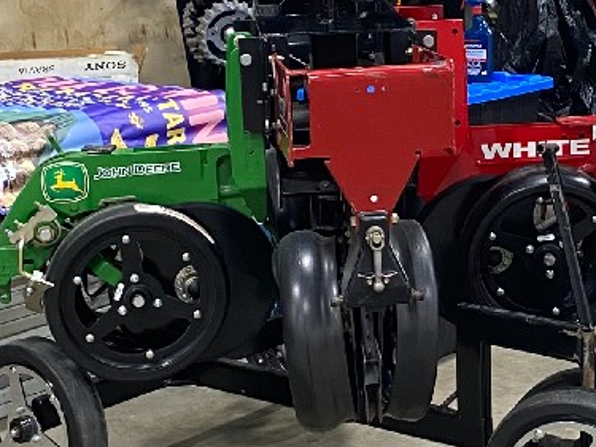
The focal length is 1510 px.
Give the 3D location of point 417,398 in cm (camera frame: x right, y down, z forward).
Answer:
(23, 33, 290)

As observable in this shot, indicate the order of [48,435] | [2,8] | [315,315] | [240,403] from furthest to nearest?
[2,8]
[240,403]
[48,435]
[315,315]

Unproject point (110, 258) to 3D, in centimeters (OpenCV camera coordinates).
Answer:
(-38, 7, 310)

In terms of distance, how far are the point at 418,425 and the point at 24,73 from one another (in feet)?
7.02

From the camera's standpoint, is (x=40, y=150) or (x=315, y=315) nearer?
(x=315, y=315)

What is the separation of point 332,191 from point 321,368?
0.40 meters

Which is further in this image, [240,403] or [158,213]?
[240,403]

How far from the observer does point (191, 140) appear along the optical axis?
3.97 m

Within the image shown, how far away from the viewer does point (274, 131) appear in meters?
2.99

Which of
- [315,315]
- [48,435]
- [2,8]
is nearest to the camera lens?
[315,315]

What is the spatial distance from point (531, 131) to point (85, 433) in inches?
44.0

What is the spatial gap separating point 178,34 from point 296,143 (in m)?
3.35

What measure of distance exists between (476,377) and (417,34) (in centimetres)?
74

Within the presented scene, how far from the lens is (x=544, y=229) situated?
3270mm

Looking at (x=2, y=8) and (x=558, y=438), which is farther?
(x=2, y=8)

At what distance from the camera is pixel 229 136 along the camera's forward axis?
10.2ft

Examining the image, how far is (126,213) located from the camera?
3.02m

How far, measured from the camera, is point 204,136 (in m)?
4.03

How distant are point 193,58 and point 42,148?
8.18ft

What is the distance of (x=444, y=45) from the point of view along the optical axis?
378 cm

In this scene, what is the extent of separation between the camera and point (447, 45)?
3.79 meters

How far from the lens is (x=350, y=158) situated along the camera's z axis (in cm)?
280

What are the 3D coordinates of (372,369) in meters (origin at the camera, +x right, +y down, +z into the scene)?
(0.14, 0.28, 2.90)
